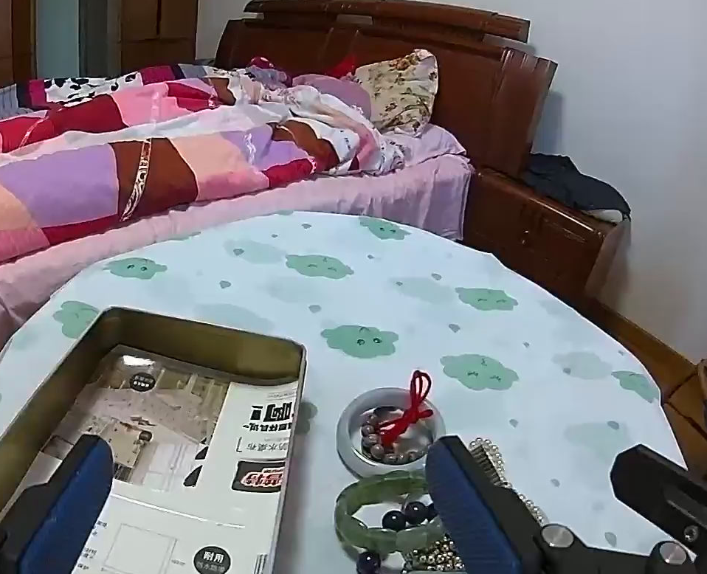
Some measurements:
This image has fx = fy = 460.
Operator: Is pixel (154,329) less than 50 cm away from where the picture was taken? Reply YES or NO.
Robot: YES
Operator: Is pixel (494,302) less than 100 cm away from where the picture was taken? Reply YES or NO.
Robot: YES
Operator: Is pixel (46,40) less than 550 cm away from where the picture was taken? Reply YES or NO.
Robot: YES
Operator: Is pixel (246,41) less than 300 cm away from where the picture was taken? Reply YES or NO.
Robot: YES
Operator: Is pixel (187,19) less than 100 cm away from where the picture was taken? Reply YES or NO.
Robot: NO
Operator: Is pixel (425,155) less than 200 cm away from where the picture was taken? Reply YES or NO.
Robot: YES
